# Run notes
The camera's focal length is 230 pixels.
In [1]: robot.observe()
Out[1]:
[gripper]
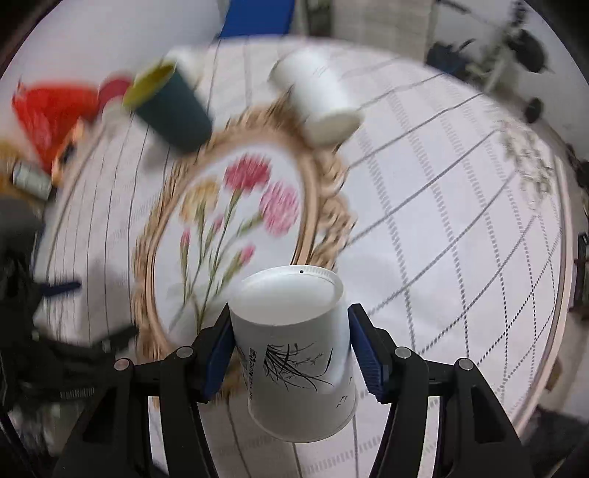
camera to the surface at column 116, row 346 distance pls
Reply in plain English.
The surface at column 116, row 346 sits about 6.1 in away.
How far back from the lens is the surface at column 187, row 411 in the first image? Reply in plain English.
The camera is 1.8 in from the surface at column 187, row 411 in the first image.
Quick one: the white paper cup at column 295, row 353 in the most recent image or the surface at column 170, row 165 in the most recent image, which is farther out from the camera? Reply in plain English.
The surface at column 170, row 165 in the most recent image, it's more distant.
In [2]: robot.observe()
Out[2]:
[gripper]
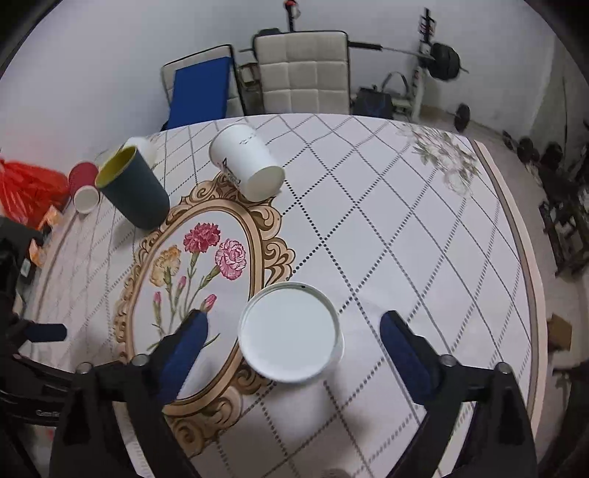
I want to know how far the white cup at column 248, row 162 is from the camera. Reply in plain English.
Its depth is about 7.0 in.
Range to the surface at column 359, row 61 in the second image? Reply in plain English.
50.6 in from the camera.
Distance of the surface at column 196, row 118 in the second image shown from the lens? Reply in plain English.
Somewhere near 28.0 in.
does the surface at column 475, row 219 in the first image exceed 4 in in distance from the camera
Yes.
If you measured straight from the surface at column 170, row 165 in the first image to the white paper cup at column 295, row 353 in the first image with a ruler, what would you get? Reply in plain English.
8.0 in or so.
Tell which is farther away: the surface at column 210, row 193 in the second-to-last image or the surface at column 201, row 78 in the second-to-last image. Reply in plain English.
I'd go with the surface at column 201, row 78 in the second-to-last image.
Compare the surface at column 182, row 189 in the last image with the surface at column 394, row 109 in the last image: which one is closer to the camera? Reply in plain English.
The surface at column 182, row 189 in the last image, by the look of it.
